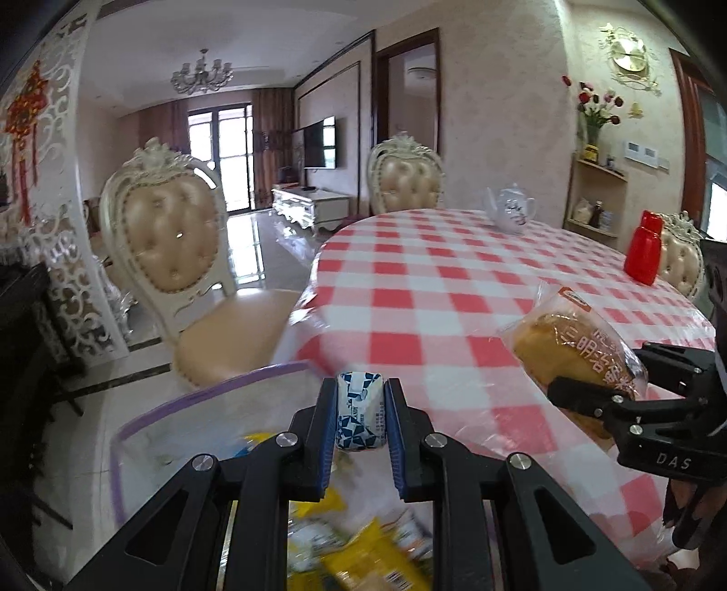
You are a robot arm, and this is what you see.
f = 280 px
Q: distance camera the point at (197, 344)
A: 71.3 cm
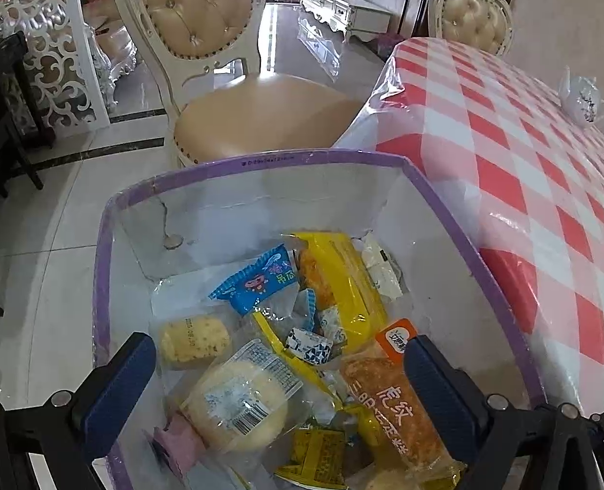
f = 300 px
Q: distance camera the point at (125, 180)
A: 108.3 cm
